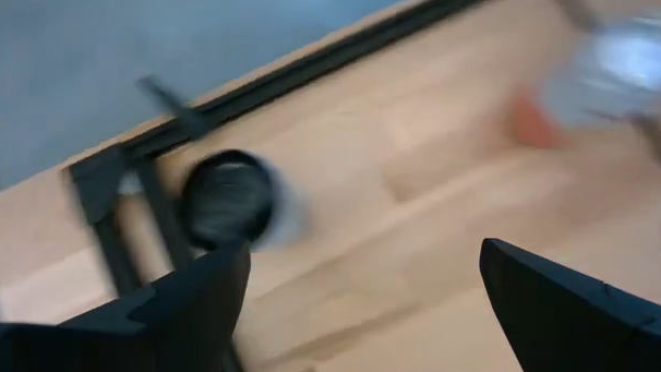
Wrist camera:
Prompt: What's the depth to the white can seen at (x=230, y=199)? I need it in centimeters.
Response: approx. 17.8 cm

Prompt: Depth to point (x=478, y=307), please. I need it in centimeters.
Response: approx. 31.6 cm

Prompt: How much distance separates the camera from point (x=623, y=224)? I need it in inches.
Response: approx. 12.6 in

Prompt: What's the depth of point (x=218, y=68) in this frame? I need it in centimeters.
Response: approx. 121.8 cm

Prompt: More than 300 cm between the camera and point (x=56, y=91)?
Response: nope

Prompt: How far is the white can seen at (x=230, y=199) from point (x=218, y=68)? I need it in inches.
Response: approx. 46.0 in

